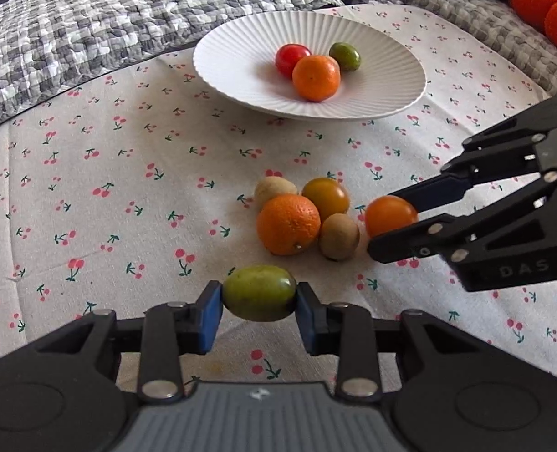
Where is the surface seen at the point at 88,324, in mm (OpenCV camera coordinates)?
(-52, 28, 81)

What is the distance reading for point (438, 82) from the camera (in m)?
0.340

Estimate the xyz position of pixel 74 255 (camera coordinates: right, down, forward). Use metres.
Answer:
(-0.140, 0.022, 0.202)

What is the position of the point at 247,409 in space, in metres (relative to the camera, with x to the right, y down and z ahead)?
(-0.005, 0.035, 0.057)

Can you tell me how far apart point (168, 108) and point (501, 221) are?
278 mm

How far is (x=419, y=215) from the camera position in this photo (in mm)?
225

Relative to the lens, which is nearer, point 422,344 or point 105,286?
point 422,344

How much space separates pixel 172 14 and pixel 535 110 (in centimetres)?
39.0

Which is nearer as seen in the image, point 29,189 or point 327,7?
point 29,189

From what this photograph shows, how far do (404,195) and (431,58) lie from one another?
284mm

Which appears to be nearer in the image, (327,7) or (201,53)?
(201,53)

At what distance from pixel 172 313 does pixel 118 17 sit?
0.388 m

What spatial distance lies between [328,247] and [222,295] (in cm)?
7.8

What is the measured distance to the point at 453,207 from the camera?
0.234 metres

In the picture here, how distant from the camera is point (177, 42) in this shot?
13.44 inches

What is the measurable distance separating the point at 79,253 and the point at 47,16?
1.196 feet

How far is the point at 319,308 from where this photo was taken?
11.3 centimetres

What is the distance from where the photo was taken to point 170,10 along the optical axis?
1.125ft

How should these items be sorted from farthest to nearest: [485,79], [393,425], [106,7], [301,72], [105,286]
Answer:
[485,79] > [106,7] > [301,72] > [105,286] > [393,425]

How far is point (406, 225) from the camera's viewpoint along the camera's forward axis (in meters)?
0.190

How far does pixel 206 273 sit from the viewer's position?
20.1 centimetres

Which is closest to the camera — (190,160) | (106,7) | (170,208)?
(170,208)

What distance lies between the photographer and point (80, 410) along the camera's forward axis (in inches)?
1.94
